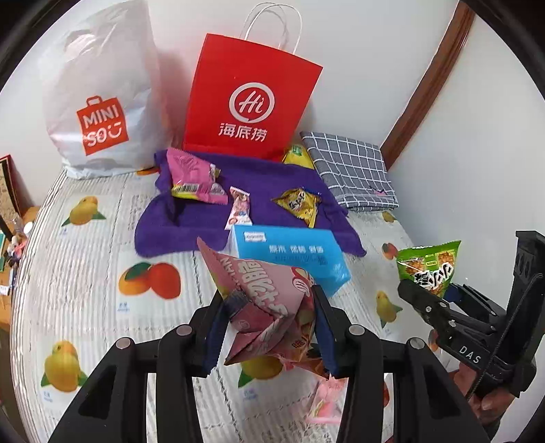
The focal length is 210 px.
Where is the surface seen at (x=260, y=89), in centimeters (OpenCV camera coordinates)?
(-2.1, -24.0, 33.0)

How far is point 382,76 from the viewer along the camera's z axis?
465 mm

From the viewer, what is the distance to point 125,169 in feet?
1.061

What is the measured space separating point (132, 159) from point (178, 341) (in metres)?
0.366

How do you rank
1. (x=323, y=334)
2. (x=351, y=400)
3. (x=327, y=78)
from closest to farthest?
(x=351, y=400)
(x=323, y=334)
(x=327, y=78)

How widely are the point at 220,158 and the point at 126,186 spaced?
193mm

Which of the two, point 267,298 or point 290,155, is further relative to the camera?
point 290,155

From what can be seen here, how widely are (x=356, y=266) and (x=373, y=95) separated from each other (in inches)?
20.56

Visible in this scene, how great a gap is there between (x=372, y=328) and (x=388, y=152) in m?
0.659

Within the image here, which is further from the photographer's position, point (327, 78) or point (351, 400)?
point (327, 78)

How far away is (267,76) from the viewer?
314 mm

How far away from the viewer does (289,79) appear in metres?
0.329

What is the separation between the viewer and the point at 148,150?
0.322m

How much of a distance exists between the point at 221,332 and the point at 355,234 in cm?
33.8

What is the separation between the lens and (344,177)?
0.527 m

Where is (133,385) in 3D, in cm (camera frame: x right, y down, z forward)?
(-4.6, 5.3, 4.2)

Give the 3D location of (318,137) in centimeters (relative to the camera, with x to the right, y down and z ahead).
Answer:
(12.5, -22.8, 53.4)

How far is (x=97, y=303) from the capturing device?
0.558 ft

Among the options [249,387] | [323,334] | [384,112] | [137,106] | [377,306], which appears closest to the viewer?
[323,334]

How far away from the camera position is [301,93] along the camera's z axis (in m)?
0.358

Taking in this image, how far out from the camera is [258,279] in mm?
101

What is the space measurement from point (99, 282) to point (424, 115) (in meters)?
0.956
